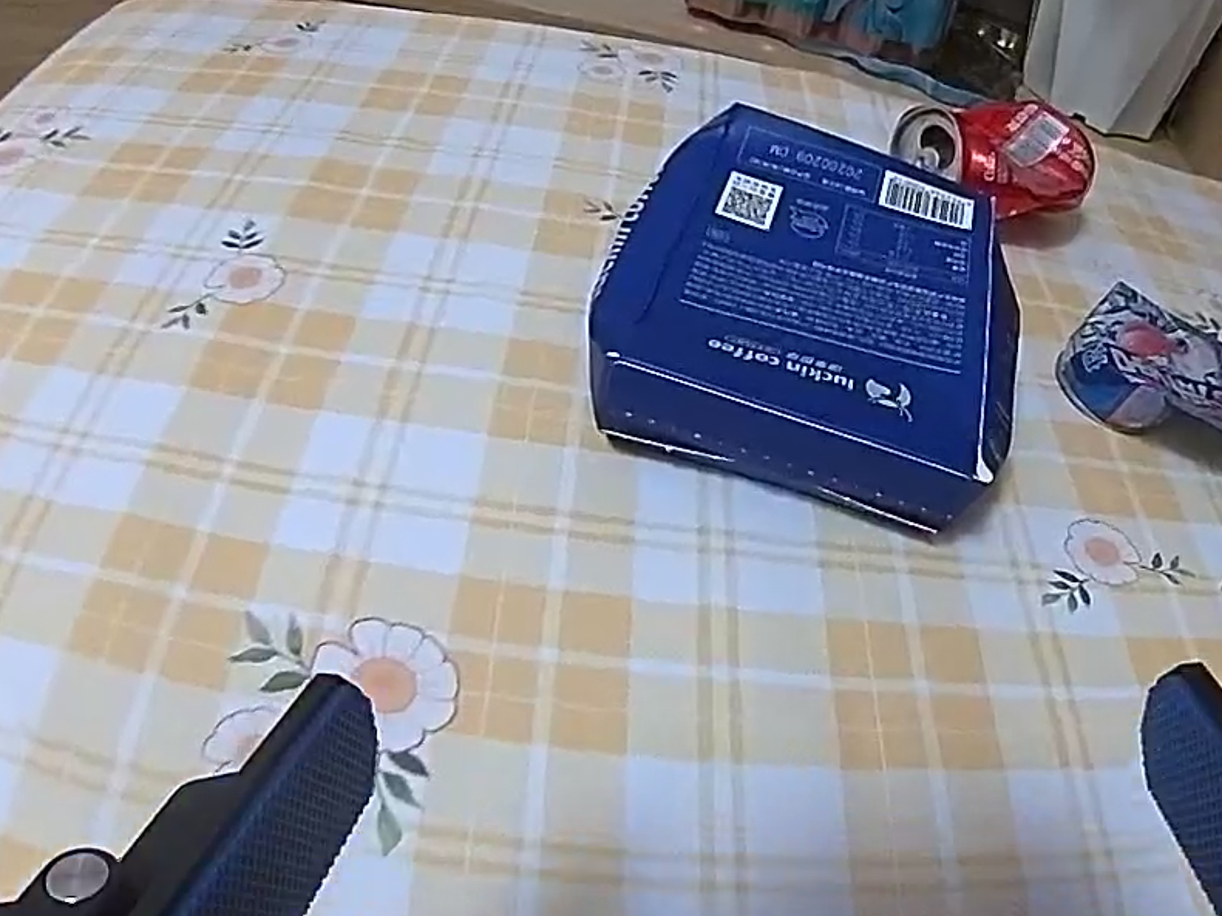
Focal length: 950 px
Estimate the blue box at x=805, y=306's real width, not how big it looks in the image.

5.6 in

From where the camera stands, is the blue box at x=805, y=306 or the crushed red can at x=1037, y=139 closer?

the blue box

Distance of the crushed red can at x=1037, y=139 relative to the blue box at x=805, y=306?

9.2 in

